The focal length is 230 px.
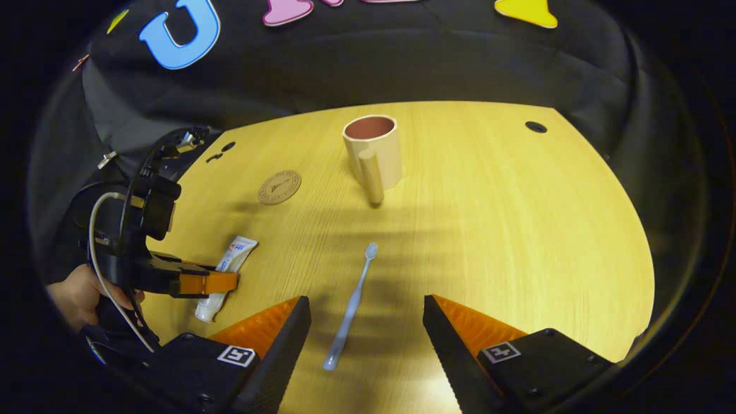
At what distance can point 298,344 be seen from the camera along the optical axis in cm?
10.7

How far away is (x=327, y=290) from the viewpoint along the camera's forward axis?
25.8 cm

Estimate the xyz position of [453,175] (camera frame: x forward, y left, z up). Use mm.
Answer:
(350, -141, 58)

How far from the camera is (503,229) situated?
265 mm

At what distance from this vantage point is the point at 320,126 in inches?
21.86

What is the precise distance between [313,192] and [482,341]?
1.161 ft

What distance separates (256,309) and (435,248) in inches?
9.89

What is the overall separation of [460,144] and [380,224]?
248 mm

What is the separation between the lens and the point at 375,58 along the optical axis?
0.429 meters

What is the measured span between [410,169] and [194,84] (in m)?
0.722

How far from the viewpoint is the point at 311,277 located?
274 millimetres

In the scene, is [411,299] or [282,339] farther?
[411,299]

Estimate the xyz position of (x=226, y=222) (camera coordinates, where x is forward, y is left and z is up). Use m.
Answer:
(0.372, 0.269, -0.036)

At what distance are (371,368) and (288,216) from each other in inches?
11.10

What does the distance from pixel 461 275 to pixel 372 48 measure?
1.755 ft

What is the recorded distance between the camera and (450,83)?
1.554 feet

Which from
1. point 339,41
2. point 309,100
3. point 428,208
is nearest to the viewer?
point 428,208

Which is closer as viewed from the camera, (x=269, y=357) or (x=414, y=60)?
(x=269, y=357)

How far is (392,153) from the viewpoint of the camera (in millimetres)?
315

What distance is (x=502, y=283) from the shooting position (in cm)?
21.9

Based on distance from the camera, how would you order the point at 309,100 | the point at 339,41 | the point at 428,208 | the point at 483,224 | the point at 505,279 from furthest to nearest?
the point at 309,100 → the point at 339,41 → the point at 428,208 → the point at 483,224 → the point at 505,279

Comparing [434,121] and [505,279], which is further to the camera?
[434,121]

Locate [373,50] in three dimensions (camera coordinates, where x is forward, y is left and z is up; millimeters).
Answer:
(405, -16, 407)
